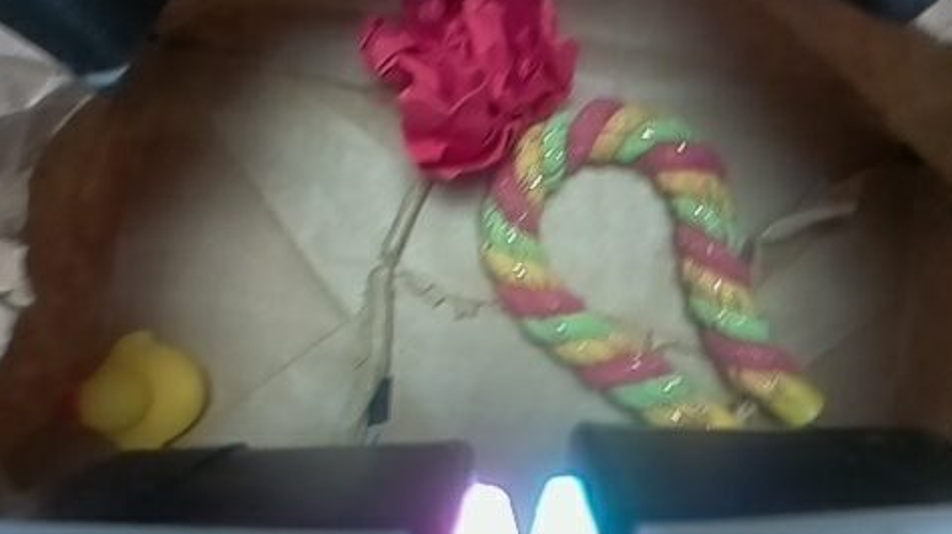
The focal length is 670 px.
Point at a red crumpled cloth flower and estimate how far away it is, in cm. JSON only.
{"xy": [474, 65], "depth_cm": 16.3}
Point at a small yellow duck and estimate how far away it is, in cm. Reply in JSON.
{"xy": [143, 388], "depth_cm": 18.1}
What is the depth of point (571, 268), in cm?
20.2
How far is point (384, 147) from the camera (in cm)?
20.3
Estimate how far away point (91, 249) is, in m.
0.197
